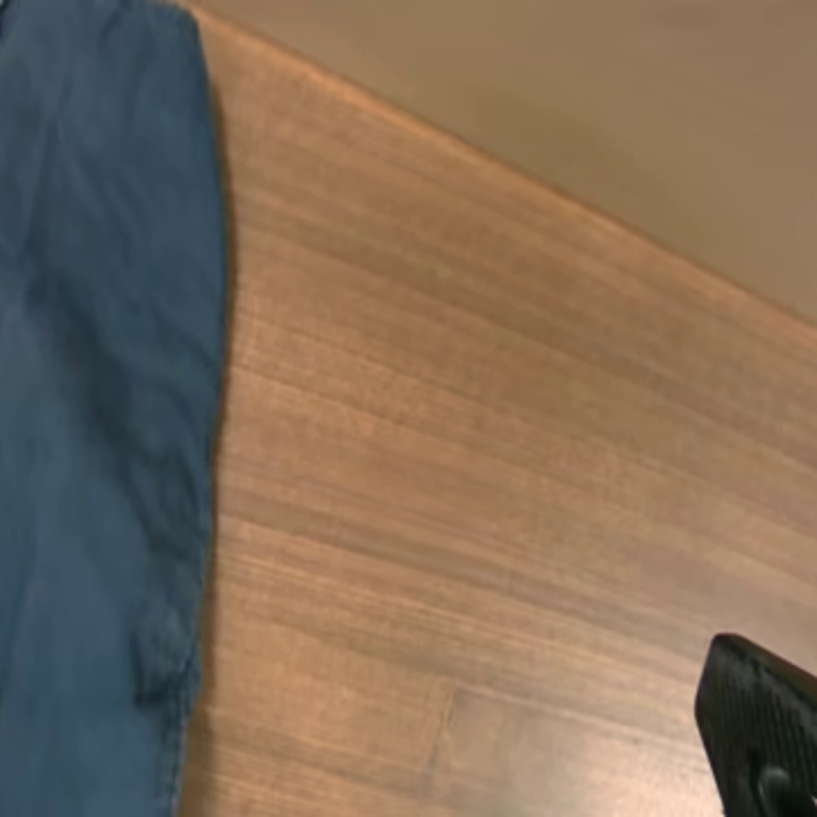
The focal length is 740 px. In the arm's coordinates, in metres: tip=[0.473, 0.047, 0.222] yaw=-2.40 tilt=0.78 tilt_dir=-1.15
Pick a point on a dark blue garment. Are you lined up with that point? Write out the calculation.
Dark blue garment: pixel (78, 264)
Spot straight below the gripper: (189, 636)
Error right in the picture ≈ -0.054 m
Error up in the picture ≈ 0.141 m
Picture right, in the arm's axes = (cos(yaw), sin(yaw)) = (cos(-2.40), sin(-2.40)) = (-0.737, -0.675)
Picture up, in the arm's axes = (-sin(yaw), cos(yaw)) = (0.675, -0.737)
Move = error right × picture right + error up × picture up = -0.054 × (-0.737, -0.675) + 0.141 × (0.675, -0.737) = (0.135, -0.067) m
Goal = tip + move = (0.473, 0.047) + (0.135, -0.067) = (0.608, -0.020) m
Distance to move = √(0.135² + (-0.067)²) = 0.151 m
Lined up (within 0.02 m)? 0.151 ≥ 0.02, so no
